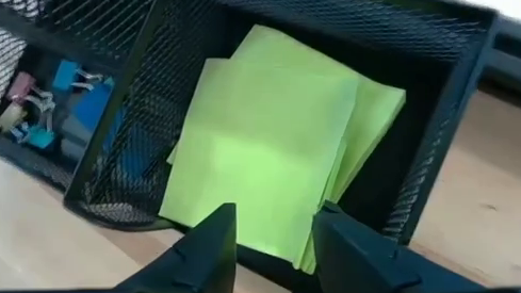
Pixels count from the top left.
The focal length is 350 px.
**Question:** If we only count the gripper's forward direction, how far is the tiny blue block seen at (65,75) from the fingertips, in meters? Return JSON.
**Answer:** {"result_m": 0.090}

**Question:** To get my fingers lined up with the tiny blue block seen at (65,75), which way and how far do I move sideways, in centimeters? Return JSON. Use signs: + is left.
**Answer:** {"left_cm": 10.6}

